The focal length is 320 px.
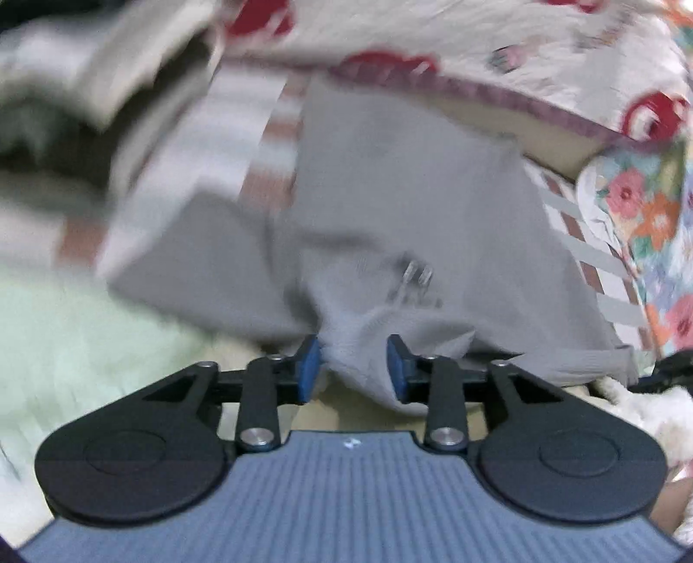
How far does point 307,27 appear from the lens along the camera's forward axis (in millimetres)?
492

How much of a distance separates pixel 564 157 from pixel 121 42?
0.911m

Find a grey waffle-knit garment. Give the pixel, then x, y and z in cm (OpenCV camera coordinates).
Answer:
(412, 208), at (8.3, -8.3, 43.0)

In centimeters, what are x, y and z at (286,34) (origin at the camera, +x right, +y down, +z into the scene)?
(-12.5, -45.7, 50.4)

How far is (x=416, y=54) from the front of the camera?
525 mm

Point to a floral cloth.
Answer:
(641, 224)

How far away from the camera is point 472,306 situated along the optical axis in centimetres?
36.7

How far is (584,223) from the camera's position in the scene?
603 millimetres

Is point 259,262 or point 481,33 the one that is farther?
point 481,33

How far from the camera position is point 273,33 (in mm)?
503

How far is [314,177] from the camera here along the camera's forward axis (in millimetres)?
413

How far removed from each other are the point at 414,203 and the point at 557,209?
1.259 feet

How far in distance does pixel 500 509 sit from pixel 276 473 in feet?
0.138

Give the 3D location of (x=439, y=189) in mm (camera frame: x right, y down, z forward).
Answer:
(133, -120, 469)

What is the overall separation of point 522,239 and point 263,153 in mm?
412

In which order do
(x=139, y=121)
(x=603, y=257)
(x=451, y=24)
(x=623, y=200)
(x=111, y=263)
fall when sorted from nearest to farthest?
(x=111, y=263) < (x=139, y=121) < (x=451, y=24) < (x=603, y=257) < (x=623, y=200)

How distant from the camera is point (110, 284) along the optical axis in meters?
0.264

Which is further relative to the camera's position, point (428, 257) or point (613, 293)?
point (613, 293)

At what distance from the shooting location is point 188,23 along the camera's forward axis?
288mm
